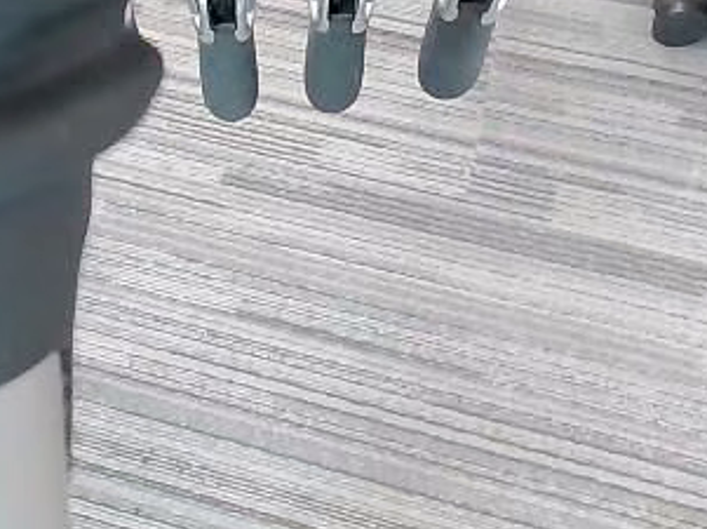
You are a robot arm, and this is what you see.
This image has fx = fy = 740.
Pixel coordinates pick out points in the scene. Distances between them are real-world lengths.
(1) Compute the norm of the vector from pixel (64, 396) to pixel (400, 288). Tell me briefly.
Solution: Somewhere around 54.2 centimetres.
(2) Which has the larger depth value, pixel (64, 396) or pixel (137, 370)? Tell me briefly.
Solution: Pixel (137, 370), it's more distant.
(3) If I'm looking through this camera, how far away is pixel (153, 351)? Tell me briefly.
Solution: 53.5 centimetres from the camera.
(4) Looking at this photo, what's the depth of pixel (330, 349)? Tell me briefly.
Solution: 56.6 centimetres, roughly.
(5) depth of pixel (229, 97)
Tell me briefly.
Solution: Looks like 18.5 centimetres.
